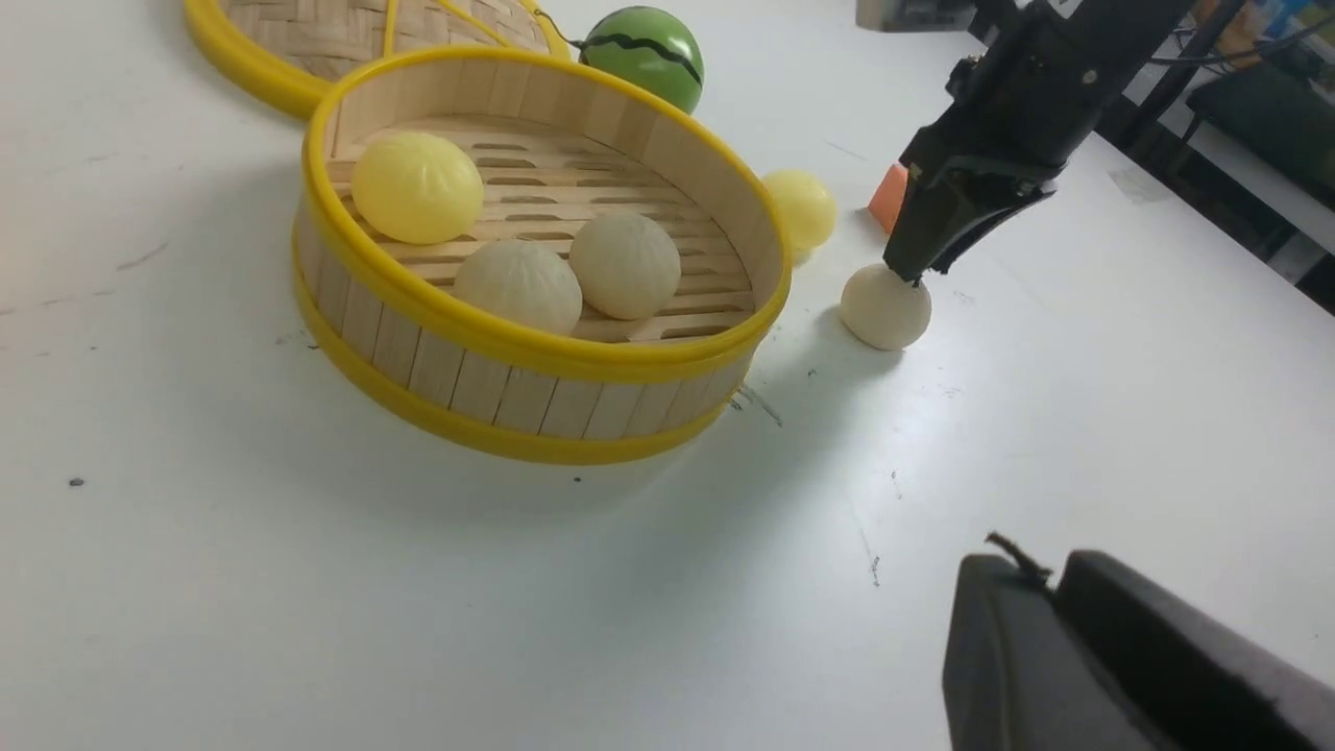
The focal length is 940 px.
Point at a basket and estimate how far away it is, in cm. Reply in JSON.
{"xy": [596, 397], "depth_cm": 37.1}
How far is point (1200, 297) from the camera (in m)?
0.731
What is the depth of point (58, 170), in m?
0.411
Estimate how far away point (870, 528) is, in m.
0.435
